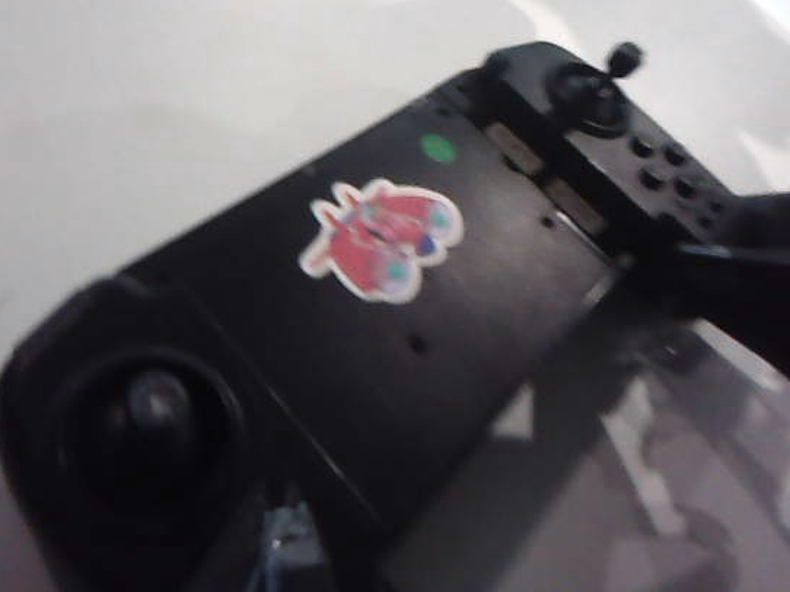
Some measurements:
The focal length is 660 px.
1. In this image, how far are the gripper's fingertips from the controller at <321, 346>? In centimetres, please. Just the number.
5.6
